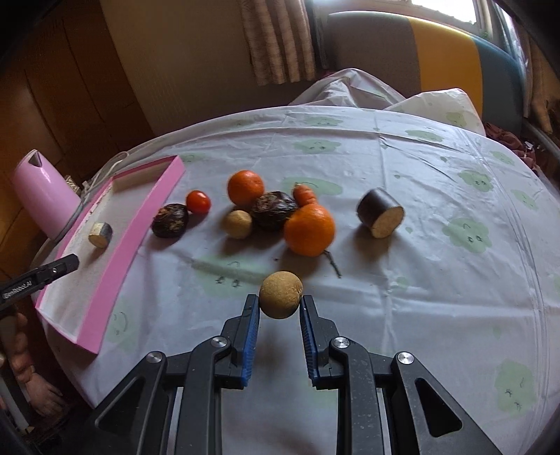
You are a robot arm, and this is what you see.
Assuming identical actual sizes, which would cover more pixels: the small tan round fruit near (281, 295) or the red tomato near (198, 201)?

the small tan round fruit

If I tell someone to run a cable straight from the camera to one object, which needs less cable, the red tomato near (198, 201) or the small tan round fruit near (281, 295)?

the small tan round fruit

